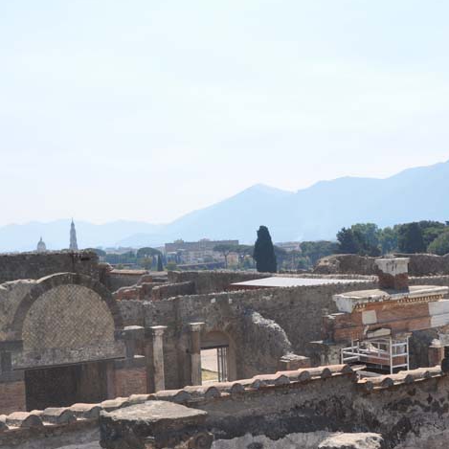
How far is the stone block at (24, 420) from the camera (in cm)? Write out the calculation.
Edges: (6, 421), (41, 418)
Actual span ≈ 32.8 cm
Apparent span = √((41 - 6)² + (421 - 418)²) = 35 px
Focal length ≈ 730 px
Distance from the camera = focal length × actual span / apparent span = 730 × 32.8 / 35 = 684.1 cm
